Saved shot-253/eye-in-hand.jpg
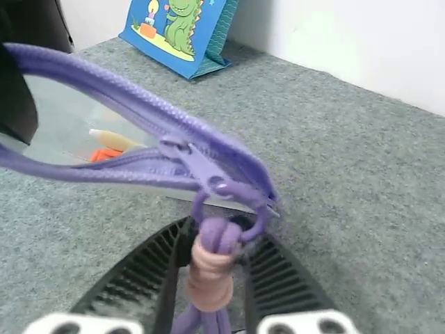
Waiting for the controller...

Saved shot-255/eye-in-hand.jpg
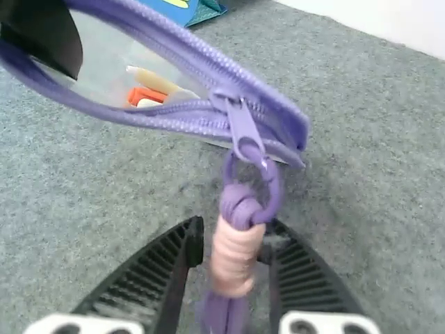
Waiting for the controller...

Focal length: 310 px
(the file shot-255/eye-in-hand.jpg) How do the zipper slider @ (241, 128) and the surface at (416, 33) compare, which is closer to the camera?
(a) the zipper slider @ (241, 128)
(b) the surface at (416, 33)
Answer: a
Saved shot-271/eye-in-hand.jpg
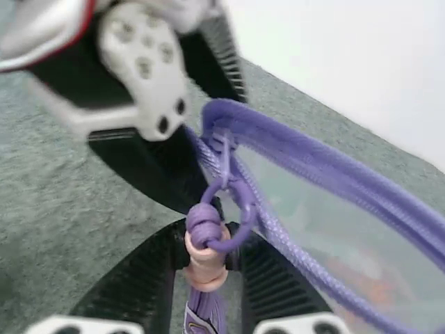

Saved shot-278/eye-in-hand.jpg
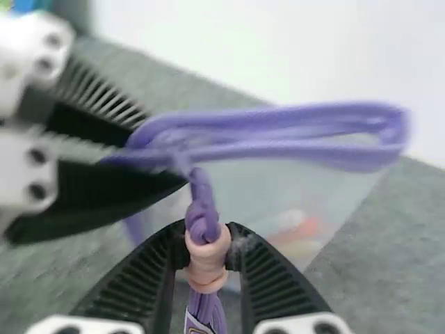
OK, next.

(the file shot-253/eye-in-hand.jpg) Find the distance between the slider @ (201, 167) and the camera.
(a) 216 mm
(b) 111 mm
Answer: b
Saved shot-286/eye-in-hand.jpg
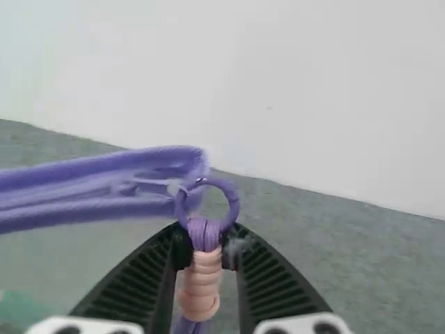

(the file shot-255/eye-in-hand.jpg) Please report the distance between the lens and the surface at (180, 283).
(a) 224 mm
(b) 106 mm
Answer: b
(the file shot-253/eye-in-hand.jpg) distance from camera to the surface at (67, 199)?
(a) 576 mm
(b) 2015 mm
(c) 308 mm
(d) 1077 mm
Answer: c
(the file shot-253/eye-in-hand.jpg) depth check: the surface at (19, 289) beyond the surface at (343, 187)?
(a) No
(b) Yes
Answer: a
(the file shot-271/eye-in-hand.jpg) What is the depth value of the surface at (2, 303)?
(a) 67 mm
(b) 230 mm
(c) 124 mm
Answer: b
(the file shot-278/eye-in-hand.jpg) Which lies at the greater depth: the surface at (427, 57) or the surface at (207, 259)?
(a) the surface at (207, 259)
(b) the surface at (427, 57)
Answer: b
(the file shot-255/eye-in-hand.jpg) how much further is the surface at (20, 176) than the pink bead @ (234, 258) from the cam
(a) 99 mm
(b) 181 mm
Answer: b
